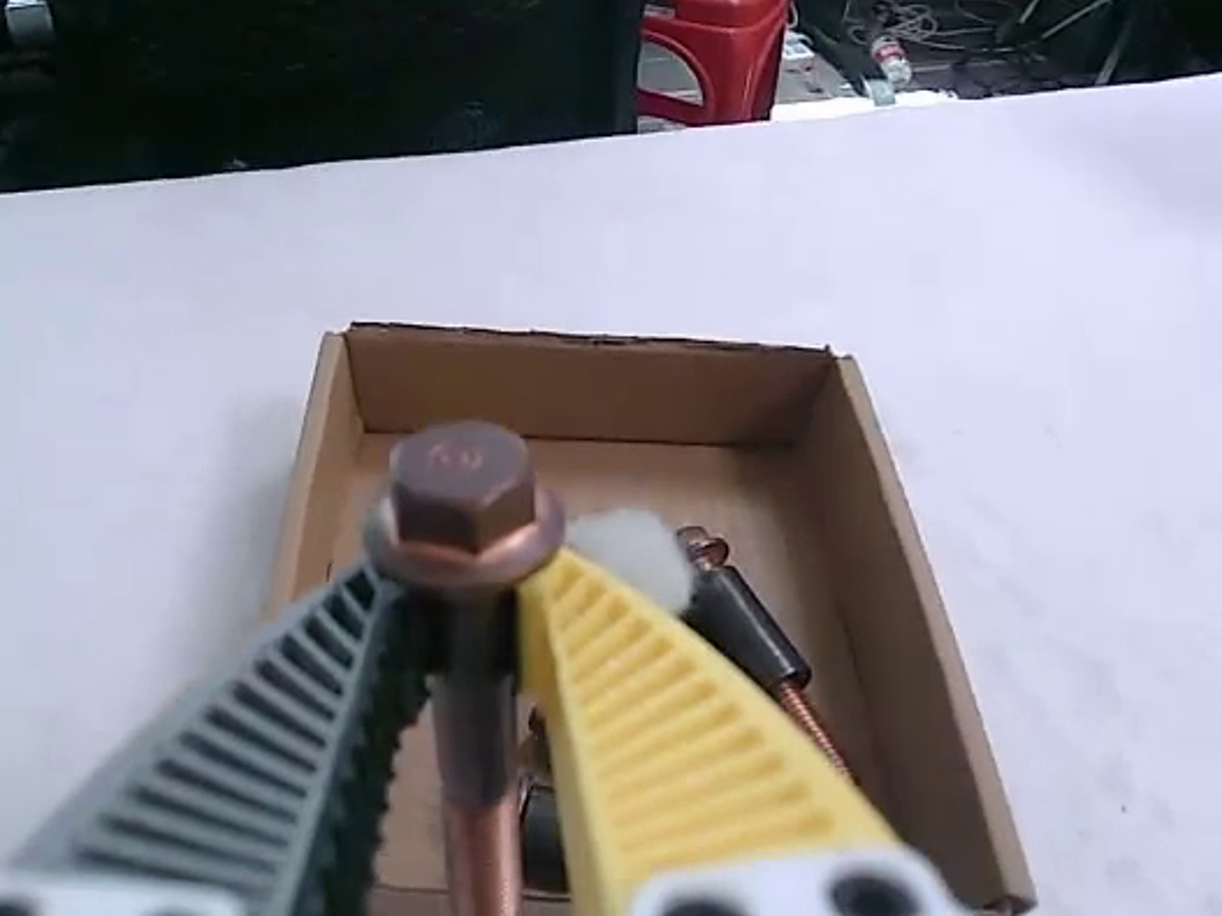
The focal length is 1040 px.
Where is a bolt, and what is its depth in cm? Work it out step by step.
Location: (460, 502)
Edges: (390, 486), (534, 486)
Apparent span = 534 - 390 = 144 px
Real span: about 1.6 cm
Distance from the camera = focal length * real span / apparent span = 1040 * 1.6 / 144 = 11.6 cm
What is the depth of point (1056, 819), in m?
0.271
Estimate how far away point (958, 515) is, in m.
0.343
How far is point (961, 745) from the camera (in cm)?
24.0
